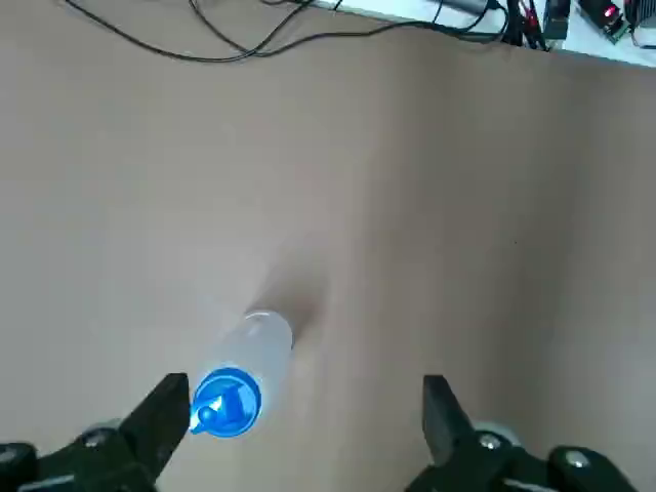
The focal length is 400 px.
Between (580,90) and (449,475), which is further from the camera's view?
(580,90)

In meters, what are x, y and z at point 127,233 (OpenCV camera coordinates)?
(-0.306, -0.028, 0.598)

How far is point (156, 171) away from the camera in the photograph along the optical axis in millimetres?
597

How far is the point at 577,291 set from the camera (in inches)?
24.49

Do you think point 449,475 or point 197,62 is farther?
point 197,62

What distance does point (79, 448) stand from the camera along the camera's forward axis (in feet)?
0.307

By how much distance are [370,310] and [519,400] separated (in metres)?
0.279

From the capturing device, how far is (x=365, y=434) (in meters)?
0.620

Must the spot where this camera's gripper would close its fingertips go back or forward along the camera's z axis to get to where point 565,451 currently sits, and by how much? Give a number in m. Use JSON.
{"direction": "back", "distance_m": 0.064}

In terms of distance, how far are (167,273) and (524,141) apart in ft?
1.914

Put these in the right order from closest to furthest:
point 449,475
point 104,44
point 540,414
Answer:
1. point 449,475
2. point 104,44
3. point 540,414

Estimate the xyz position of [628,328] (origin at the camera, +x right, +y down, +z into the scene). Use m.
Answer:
(0.475, 0.122, 0.626)

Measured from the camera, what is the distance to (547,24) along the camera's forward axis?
1.980ft

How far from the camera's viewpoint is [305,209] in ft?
1.986

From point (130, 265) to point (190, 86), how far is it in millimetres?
285

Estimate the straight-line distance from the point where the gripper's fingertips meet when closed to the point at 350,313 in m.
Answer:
0.461

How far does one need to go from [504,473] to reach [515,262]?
589mm

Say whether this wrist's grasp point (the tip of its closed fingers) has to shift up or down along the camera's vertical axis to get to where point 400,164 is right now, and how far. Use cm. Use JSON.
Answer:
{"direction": "up", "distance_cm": 18.4}

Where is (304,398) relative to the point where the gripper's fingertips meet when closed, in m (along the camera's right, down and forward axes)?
(-0.030, 0.177, 0.459)

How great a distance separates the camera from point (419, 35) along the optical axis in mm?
601

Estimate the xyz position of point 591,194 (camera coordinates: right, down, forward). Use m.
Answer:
(0.411, -0.090, 0.617)

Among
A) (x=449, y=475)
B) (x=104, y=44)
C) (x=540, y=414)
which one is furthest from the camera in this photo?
(x=540, y=414)

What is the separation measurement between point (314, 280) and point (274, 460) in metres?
0.290

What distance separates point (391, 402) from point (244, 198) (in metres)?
0.388

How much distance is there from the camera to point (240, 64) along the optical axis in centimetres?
59.5

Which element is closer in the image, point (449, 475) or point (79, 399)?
point (449, 475)

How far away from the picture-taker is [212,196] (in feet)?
1.970
